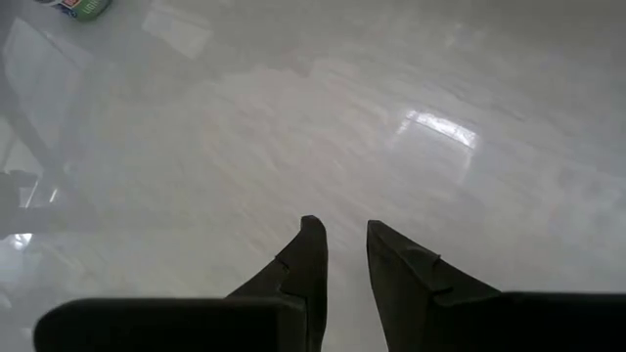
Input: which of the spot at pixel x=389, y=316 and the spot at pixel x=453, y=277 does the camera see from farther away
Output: the spot at pixel x=389, y=316
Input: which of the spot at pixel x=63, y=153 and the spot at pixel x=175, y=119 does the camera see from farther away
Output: the spot at pixel x=63, y=153
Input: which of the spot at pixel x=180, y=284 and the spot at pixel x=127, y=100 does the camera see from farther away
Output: the spot at pixel x=127, y=100
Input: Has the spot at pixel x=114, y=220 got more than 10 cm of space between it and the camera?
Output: yep
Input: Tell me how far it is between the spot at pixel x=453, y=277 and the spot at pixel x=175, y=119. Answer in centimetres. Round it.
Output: 24 cm
